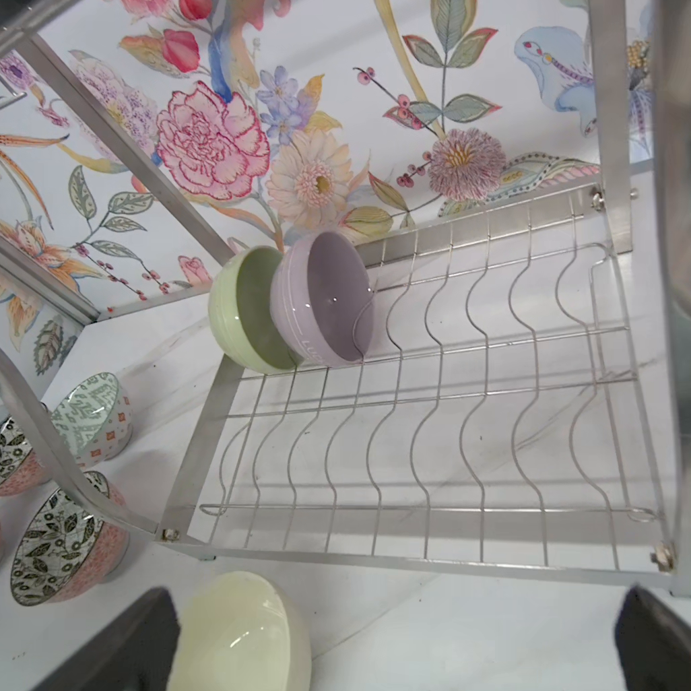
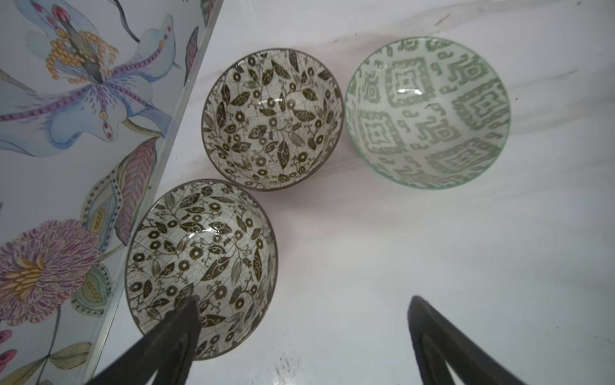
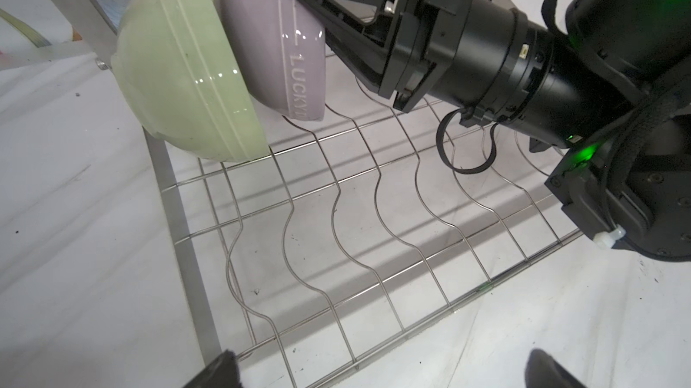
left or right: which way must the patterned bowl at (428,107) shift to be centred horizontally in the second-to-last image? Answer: left
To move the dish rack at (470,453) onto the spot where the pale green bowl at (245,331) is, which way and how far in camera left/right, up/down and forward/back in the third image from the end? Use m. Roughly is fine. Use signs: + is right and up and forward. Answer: -0.19, +0.09, +0.02
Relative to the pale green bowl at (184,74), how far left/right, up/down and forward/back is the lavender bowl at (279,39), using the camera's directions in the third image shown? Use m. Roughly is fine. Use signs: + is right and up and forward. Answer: +0.04, +0.03, +0.02
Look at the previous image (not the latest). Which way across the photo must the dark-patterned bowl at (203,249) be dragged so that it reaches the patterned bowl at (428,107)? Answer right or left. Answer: right
